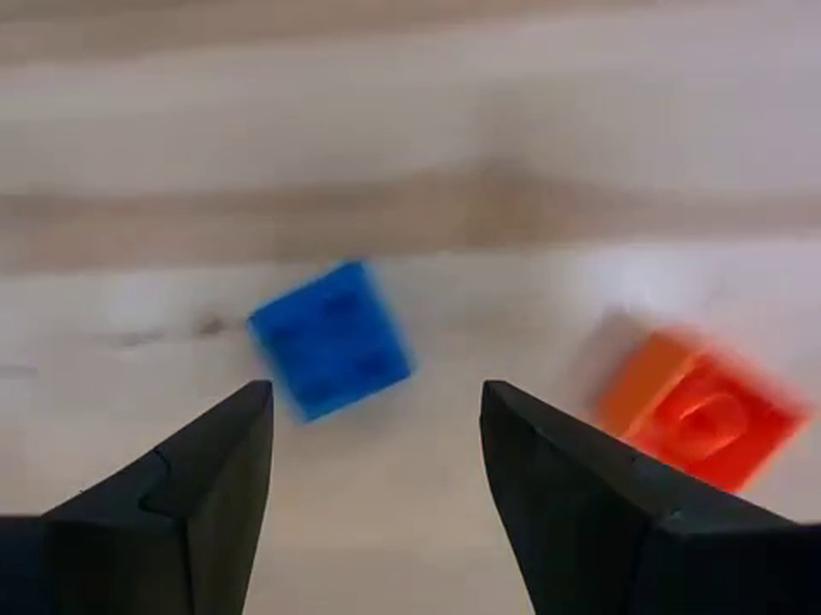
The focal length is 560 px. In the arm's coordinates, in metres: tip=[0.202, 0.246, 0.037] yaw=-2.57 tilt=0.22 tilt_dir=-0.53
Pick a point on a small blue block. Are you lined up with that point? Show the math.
Small blue block: at (322, 330)
Spot straight below the gripper: (385, 368)
Gap right in the picture ≈ -0.016 m
Gap up in the picture ≈ 0.010 m
Picture right, in the arm's axes = (cos(yaw), sin(yaw)) = (cos(-2.57), sin(-2.57)) = (-0.841, -0.541)
Picture up, in the arm's axes = (-sin(yaw), cos(yaw)) = (0.541, -0.841)
Move = gap right × picture right + gap up × picture up = -0.016 × (-0.841, -0.541) + 0.010 × (0.541, -0.841) = (0.019, 0.000) m
Target = tip + move = (0.202, 0.246) + (0.019, 0.000) = (0.221, 0.246) m
Distance to move = √(0.019² + 0.000²) = 0.019 m
Lined up (within 0.02 m)? 0.019 < 0.02, so yes
